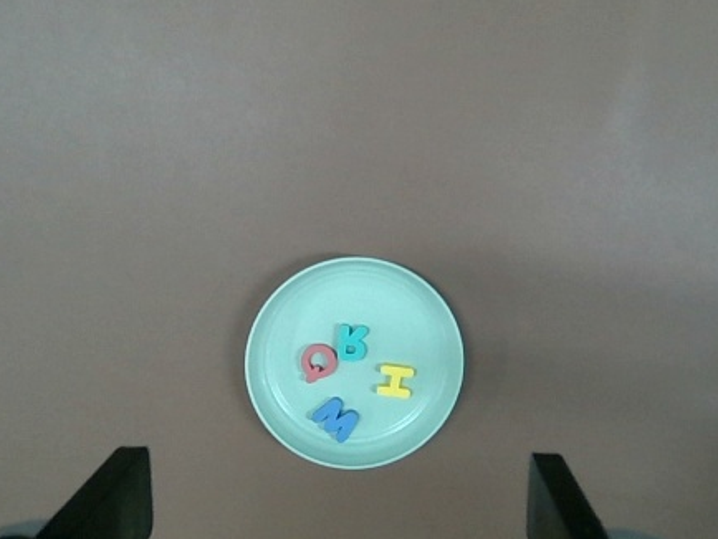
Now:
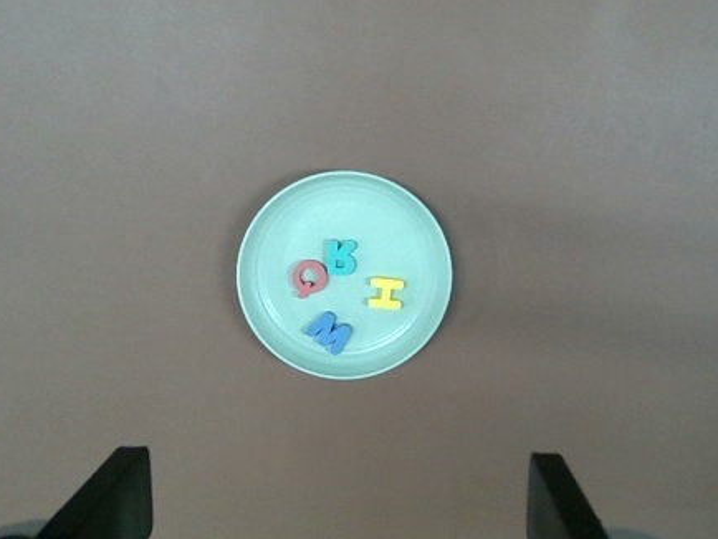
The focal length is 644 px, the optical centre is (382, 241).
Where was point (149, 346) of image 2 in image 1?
[148, 425]
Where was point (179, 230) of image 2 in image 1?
[188, 308]
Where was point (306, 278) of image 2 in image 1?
[315, 362]
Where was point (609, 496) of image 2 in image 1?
out of view
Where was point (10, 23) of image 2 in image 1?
[36, 95]
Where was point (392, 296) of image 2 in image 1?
[402, 384]
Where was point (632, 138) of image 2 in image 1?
[644, 235]
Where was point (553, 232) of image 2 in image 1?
[564, 325]
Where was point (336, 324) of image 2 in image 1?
[343, 411]
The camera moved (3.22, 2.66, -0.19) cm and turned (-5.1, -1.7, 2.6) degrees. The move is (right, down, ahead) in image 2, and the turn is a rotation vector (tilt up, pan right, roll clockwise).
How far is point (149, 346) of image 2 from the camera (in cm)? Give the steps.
Same point in image 1: (148, 425)
Lens distortion: small
Corrected for the turn = (148, 425) rotated by (5.1, 1.7, -2.6) degrees = (181, 372)
Disparity in x = 181 - 149 = 32 px
Pixels from centre = 181 - 382 = -201 px
Depth = (focal length * move right - pixels from centre * move ahead) / disparity = (644 * 3.22 - (-201) * (-0.19)) / 32 = (2073.68 - 38.19) / 32 = 2035.49 / 32 = 63.6 cm
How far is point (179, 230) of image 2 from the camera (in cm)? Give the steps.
Same point in image 1: (188, 308)
Lens distortion: small
Corrected for the turn = (188, 308) rotated by (5.1, 1.7, -2.6) degrees = (212, 258)
Disparity in x = 212 - 179 = 33 px
Pixels from centre = 212 - 382 = -170 px
Depth = (focal length * move right - pixels from centre * move ahead) / disparity = (644 * 3.22 - (-170) * (-0.19)) / 33 = (2073.68 - 32.3) / 33 = 2041.38 / 33 = 61.9 cm
